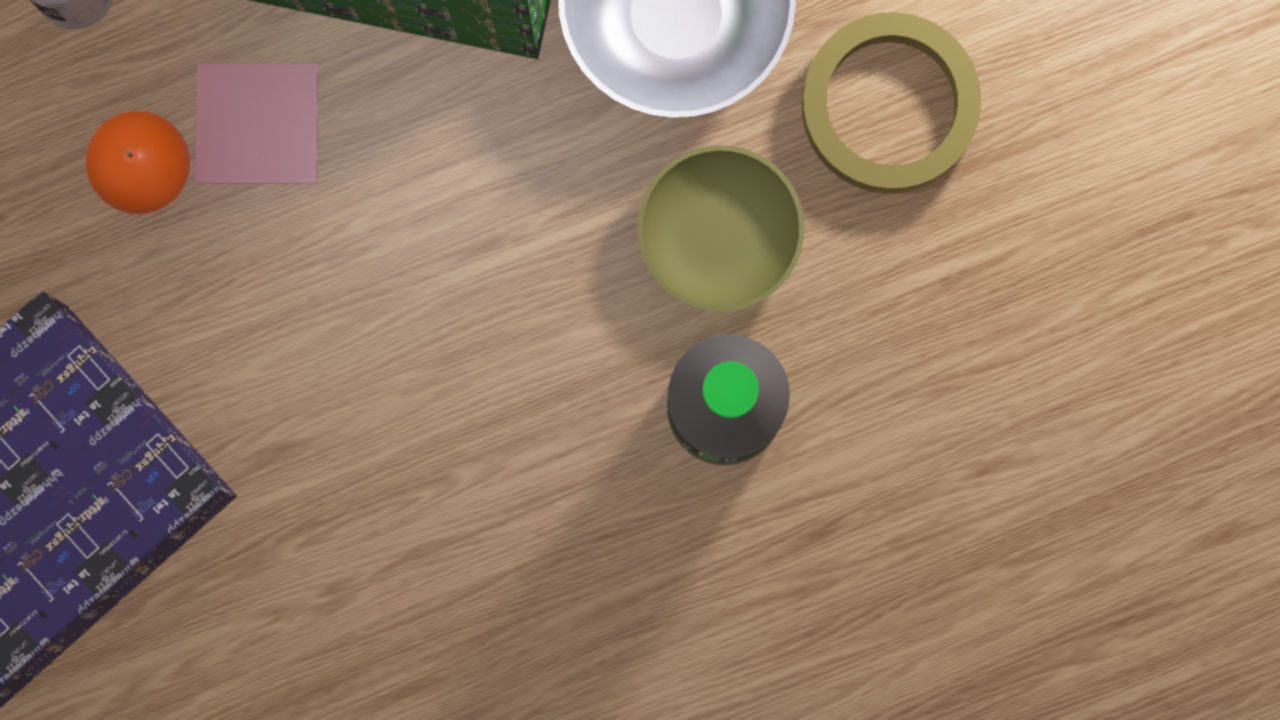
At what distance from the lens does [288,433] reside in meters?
1.946

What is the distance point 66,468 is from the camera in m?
1.860

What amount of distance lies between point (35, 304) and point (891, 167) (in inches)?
19.40

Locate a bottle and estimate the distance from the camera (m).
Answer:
[727,399], 1.811 m

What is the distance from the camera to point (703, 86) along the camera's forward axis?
1950 millimetres

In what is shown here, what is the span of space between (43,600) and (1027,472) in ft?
1.855

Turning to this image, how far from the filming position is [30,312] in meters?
1.867

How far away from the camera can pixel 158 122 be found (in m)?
1.918

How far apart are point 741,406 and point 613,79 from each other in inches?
9.40

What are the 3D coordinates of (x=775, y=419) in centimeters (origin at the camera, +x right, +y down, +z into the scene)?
(7.5, 3.3, 184.5)

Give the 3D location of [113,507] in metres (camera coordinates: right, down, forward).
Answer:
(-0.291, 0.082, 1.858)

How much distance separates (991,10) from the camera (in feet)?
6.455

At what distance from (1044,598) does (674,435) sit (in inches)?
9.19

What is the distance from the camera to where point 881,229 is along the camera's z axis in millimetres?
1956

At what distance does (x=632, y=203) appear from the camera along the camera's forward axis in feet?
6.423

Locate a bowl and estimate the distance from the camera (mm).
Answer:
(720, 228), 1952 mm
